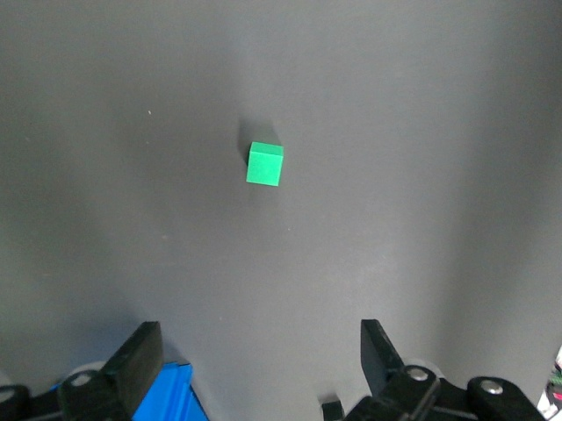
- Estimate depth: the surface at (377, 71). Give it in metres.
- Approximately 0.350 m
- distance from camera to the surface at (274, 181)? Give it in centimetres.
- Approximately 37.2 cm
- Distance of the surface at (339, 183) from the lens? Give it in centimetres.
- Approximately 41.1 cm
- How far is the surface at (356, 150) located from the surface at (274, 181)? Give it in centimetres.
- Approximately 10.3 cm
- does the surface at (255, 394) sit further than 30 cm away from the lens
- Yes
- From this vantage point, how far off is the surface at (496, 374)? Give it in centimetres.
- Approximately 58.8 cm
